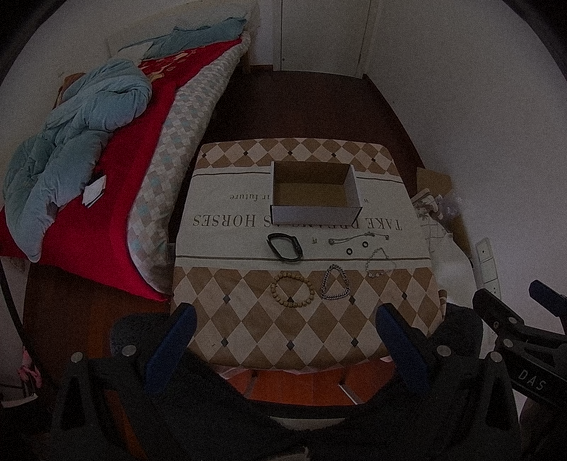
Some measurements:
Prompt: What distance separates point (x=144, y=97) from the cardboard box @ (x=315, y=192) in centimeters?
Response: 69.4 cm

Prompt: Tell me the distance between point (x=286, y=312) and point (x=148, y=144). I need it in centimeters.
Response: 60.4 cm

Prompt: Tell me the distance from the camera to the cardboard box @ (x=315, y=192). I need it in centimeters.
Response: 50.1 cm

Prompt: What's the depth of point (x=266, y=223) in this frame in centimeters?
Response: 46.4 cm

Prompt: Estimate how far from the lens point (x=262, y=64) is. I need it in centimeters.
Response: 166.7 cm

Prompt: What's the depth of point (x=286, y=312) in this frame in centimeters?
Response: 38.6 cm

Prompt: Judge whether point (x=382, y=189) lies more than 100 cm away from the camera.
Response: Nope

